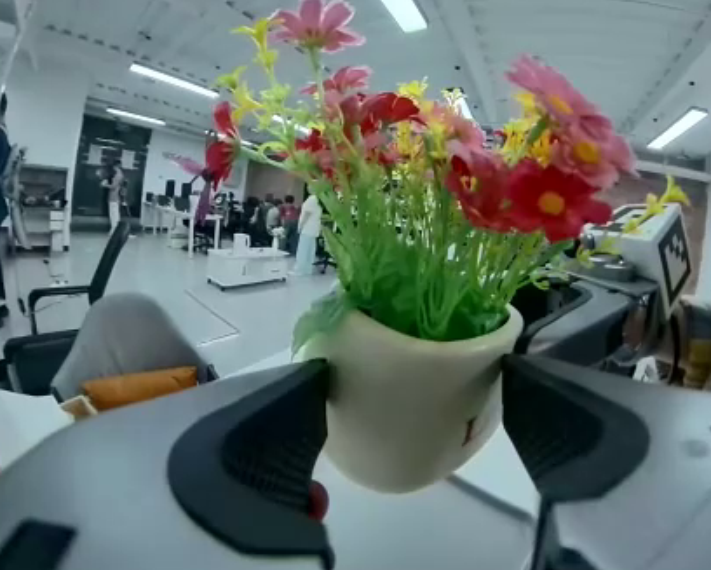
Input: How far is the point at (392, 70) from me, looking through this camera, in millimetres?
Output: 2751
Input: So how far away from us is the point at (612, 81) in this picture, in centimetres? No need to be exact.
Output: 139
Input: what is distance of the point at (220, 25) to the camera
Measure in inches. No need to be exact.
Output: 90
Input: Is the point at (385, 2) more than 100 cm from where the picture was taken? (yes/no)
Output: Yes.
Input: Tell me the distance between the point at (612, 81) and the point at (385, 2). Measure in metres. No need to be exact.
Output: 2.53
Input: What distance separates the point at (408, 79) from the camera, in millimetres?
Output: 2853
